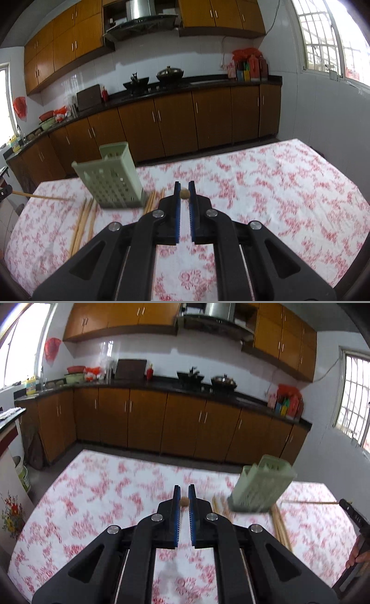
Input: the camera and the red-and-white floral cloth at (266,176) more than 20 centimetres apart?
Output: yes
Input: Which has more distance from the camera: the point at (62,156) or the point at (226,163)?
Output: the point at (62,156)
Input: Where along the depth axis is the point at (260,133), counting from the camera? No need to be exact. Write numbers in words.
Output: one hundred sixty-four centimetres
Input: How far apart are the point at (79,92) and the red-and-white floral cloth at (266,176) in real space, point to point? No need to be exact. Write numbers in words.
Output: two hundred thirty centimetres
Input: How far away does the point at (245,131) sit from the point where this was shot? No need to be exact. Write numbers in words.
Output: one hundred sixty centimetres
